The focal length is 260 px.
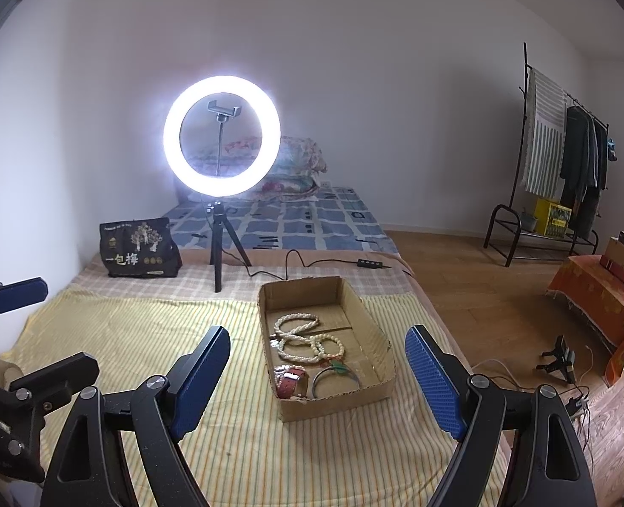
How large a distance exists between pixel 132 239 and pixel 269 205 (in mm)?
757

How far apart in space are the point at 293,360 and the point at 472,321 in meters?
0.945

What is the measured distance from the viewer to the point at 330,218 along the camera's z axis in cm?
111.9

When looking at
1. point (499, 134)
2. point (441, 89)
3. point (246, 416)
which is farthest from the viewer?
point (499, 134)

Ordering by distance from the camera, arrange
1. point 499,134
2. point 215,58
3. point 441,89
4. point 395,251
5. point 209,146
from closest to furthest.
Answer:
point 395,251, point 209,146, point 215,58, point 441,89, point 499,134

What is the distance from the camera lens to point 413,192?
1.767 metres

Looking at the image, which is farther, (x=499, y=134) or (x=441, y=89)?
(x=499, y=134)

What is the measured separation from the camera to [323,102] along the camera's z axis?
1.479 metres

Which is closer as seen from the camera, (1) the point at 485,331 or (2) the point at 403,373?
(2) the point at 403,373

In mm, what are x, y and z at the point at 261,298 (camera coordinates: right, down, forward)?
(-92, 82, 464)

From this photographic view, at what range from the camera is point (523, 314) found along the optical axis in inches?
38.85

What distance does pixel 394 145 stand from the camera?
63.45 inches

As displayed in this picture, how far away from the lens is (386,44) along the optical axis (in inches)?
49.83

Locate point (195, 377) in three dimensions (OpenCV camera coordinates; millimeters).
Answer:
(-41, 43, 77)

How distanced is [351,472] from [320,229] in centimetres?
83.9

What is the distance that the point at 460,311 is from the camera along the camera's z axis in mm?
1044

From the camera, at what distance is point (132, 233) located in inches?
22.07

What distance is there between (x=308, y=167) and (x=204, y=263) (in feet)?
2.490

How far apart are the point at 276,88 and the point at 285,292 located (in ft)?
4.820

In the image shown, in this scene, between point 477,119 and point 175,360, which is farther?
point 477,119

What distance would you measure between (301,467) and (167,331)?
1.120 feet

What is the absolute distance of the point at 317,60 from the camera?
134.0 centimetres

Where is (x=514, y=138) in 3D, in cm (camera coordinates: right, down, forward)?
(163.5, -95.2, 150.1)
